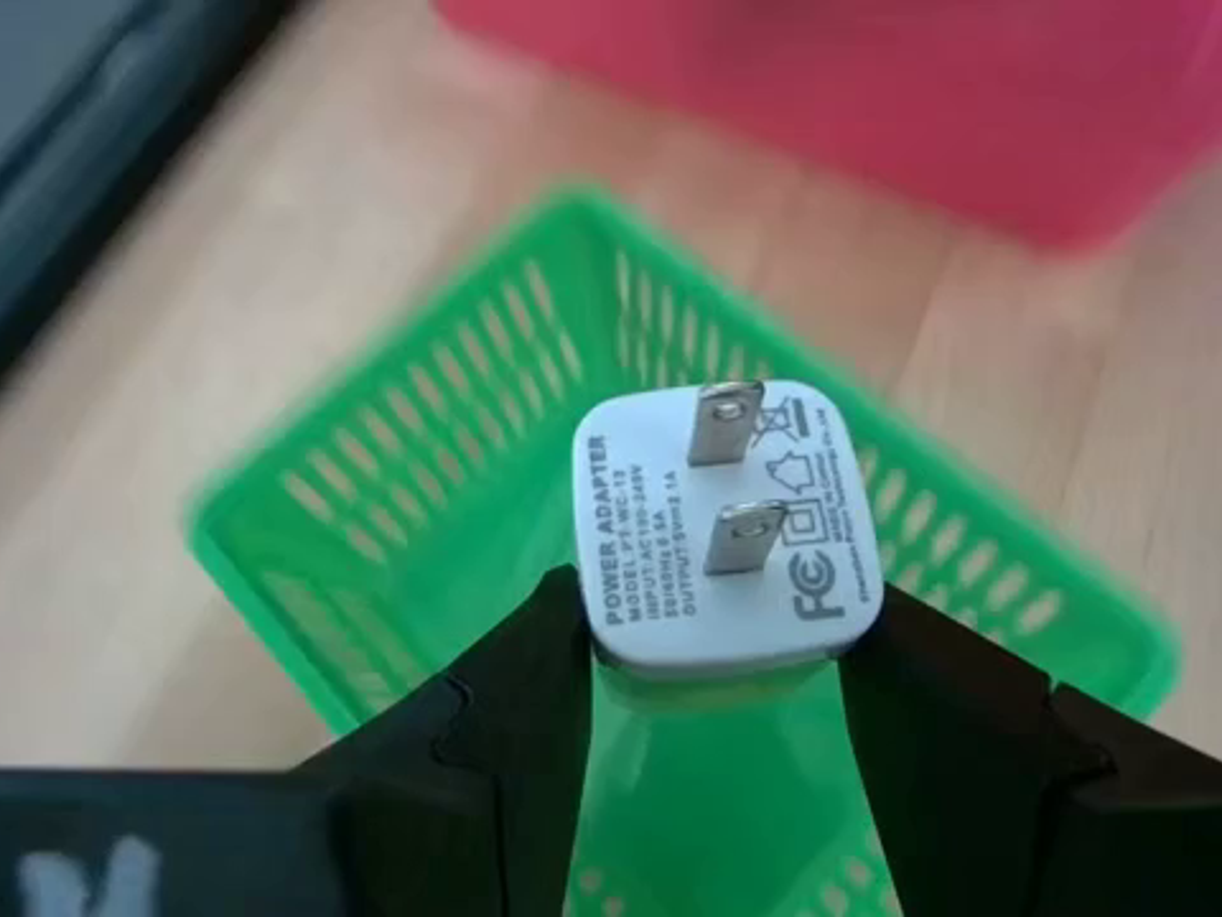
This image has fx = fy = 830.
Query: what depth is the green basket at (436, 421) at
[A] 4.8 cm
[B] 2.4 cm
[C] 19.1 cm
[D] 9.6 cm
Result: [C] 19.1 cm
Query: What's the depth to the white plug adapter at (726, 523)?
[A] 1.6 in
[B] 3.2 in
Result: [B] 3.2 in
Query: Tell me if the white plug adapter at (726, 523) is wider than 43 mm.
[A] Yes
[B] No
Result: [B] No
